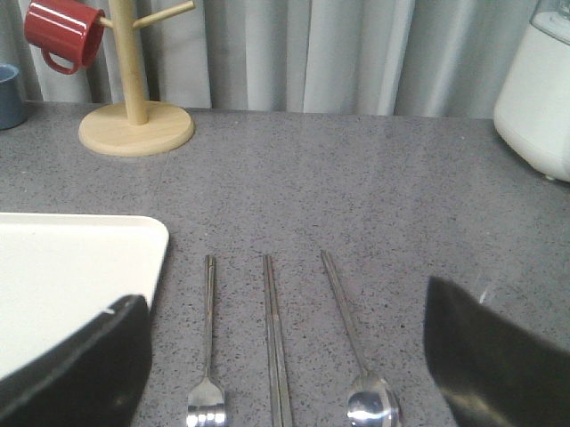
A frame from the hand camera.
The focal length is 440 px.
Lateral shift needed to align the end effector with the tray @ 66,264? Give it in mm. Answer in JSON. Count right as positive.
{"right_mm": -197}
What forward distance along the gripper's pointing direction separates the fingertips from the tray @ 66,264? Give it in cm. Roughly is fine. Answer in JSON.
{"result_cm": 25}
